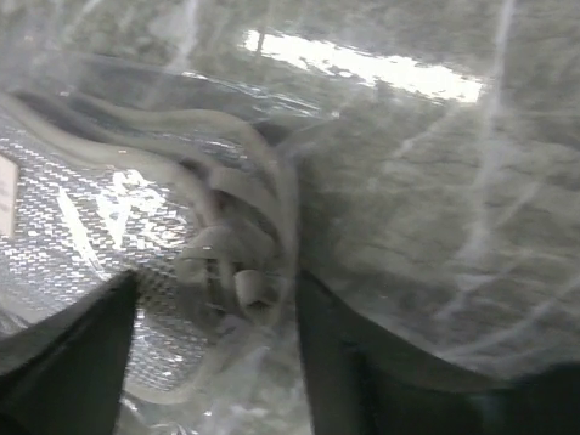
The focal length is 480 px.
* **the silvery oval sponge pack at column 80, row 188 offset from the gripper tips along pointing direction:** 2.3 cm.
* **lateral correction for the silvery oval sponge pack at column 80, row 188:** Left by 4.2 cm.
